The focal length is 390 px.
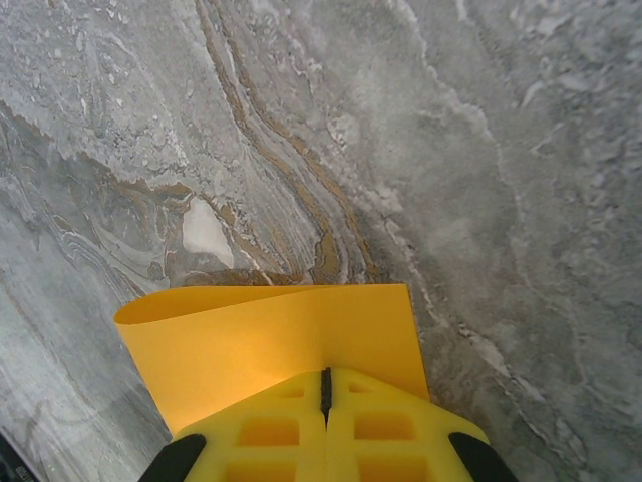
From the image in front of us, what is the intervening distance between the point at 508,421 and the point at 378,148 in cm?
5.6

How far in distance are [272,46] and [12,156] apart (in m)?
0.163

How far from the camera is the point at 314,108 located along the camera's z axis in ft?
0.253

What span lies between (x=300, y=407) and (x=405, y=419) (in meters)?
0.019

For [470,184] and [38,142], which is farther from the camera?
[38,142]

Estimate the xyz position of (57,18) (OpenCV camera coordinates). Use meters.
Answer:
(-0.083, -0.070, 0.122)

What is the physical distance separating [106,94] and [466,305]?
0.386 ft

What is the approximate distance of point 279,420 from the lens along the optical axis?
0.233 feet

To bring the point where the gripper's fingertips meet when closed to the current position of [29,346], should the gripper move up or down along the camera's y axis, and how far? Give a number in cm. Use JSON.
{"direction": "down", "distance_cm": 3.3}

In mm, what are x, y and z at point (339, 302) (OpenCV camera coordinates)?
(4, 13, 83)

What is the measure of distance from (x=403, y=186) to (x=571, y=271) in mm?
30

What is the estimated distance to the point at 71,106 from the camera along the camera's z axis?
0.435 ft

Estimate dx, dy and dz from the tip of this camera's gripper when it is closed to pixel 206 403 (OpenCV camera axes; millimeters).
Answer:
(-36, 13, 24)

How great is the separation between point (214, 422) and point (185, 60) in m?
0.081

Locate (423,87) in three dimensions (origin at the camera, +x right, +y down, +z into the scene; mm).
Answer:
(17, -25, 64)

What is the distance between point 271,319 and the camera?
93mm

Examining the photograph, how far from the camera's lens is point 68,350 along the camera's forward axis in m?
0.208

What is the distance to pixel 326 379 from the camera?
8.4cm

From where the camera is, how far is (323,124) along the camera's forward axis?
77 mm

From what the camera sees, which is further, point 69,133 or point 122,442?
point 122,442

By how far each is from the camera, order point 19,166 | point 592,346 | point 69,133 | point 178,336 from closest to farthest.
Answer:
point 592,346 < point 178,336 < point 69,133 < point 19,166

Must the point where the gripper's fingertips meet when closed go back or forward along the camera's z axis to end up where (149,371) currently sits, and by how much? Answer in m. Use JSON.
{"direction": "forward", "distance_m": 0.032}

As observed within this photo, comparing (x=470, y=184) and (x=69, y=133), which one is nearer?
(x=470, y=184)

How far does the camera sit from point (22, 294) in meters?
0.228

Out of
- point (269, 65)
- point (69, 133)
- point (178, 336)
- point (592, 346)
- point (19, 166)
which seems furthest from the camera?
point (19, 166)

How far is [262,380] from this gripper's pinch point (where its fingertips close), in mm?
19

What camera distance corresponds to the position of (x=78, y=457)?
0.257 metres
